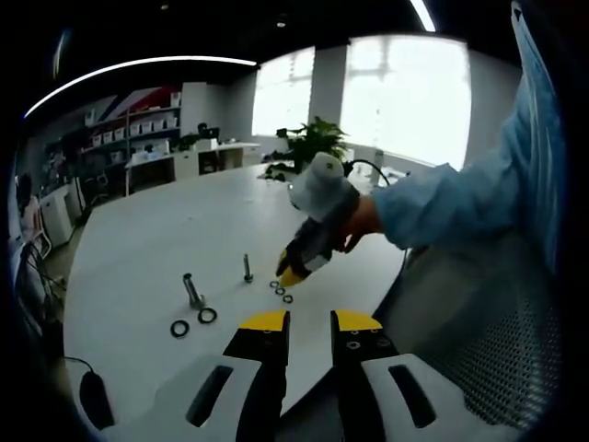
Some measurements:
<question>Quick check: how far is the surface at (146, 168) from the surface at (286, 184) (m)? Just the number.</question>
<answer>4.48</answer>
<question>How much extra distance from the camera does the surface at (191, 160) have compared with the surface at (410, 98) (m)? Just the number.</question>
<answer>0.69</answer>
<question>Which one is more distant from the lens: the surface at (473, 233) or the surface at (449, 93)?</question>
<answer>surface at (449, 93)</answer>
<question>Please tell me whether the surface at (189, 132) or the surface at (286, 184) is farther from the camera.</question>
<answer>surface at (189, 132)</answer>
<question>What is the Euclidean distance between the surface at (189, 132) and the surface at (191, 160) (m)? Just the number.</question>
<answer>2.62</answer>
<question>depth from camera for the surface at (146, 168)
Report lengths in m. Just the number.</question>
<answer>3.27</answer>
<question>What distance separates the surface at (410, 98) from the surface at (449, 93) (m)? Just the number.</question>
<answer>0.53</answer>
